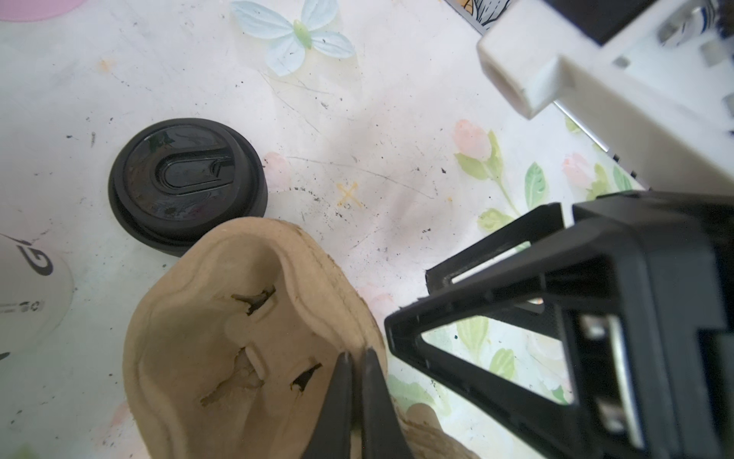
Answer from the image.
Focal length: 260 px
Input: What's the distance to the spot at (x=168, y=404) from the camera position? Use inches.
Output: 4.7 inches
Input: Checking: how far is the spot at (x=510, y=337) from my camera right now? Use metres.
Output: 0.221 metres
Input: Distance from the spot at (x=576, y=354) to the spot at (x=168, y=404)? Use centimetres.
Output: 16.2 centimetres
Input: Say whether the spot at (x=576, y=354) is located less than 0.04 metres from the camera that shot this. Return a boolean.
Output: false
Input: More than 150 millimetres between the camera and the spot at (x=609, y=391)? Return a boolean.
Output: false
